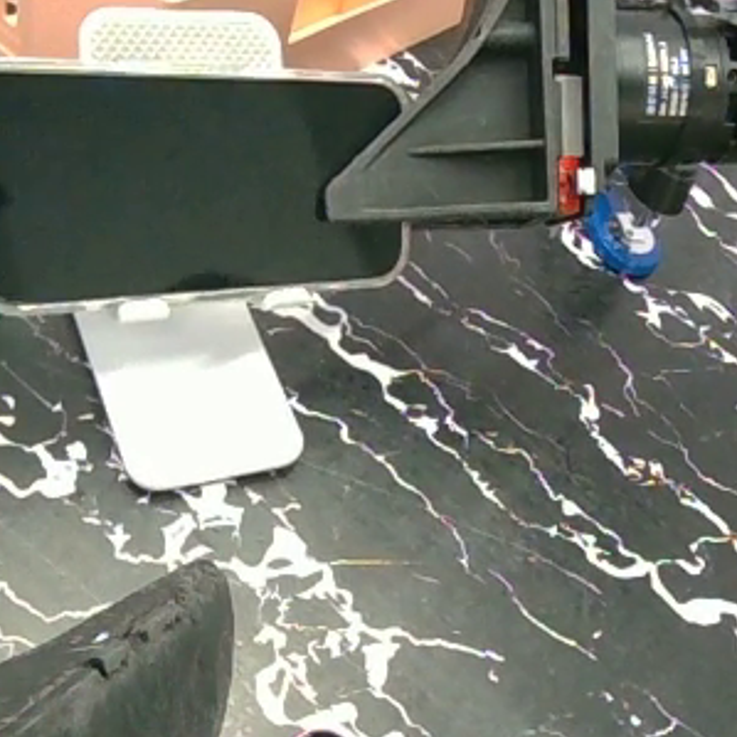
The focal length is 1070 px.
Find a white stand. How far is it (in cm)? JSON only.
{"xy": [195, 400], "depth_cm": 40.0}
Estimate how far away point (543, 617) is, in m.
0.414
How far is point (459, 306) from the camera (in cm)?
49.1
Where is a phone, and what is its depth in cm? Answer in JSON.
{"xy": [144, 178], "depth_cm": 33.6}
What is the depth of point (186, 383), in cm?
40.3
